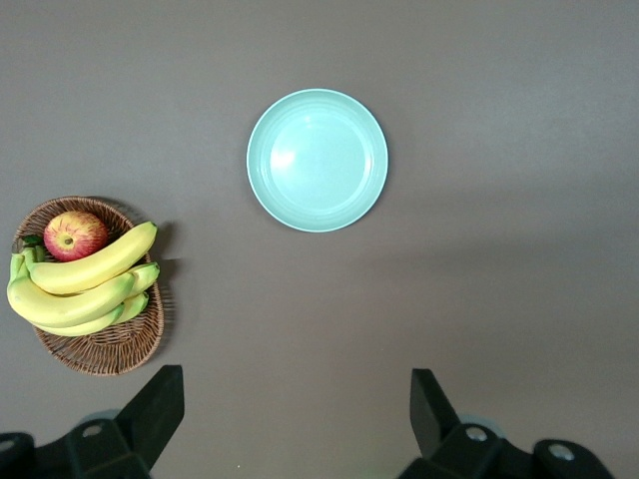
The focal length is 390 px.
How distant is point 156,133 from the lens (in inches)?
22.13

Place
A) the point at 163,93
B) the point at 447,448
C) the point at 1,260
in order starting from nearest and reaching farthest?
the point at 447,448 → the point at 163,93 → the point at 1,260

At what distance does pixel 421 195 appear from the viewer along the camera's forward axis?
1.885ft

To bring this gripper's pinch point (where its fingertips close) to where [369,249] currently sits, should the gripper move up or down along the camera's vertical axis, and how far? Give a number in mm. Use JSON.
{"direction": "up", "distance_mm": 53}

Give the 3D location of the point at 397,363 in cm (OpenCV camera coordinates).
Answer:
(12.1, 19.3, 62.1)

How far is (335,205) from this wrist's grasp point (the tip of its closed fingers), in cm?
42.6

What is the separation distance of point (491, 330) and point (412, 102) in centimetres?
37.2

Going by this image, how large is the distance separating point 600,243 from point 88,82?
31.33 inches

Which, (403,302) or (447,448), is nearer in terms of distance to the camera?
(447,448)

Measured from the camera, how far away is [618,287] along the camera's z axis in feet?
1.958

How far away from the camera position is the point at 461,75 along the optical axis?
54.5 centimetres

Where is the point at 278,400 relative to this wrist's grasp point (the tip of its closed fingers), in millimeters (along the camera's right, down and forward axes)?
(-63, 196, 471)

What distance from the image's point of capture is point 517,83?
54.6 centimetres

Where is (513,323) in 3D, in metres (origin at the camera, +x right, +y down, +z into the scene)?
(0.302, 0.126, 0.608)

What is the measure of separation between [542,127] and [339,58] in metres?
0.309

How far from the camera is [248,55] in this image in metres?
0.543

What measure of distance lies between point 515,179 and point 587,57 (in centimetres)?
19.0

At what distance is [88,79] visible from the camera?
1.802 ft

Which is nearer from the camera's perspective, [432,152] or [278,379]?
[432,152]

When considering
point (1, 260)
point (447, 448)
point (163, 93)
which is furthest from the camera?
point (1, 260)

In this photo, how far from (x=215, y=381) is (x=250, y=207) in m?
0.294

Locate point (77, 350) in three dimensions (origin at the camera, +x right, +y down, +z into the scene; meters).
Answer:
(-0.384, 0.168, 0.601)

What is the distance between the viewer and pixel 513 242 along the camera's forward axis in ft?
1.922

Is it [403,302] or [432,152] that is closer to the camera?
[432,152]

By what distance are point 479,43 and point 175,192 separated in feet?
1.597

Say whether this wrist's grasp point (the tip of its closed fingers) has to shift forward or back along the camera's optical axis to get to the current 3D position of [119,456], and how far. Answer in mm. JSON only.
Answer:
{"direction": "back", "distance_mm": 77}

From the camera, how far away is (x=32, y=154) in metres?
0.568
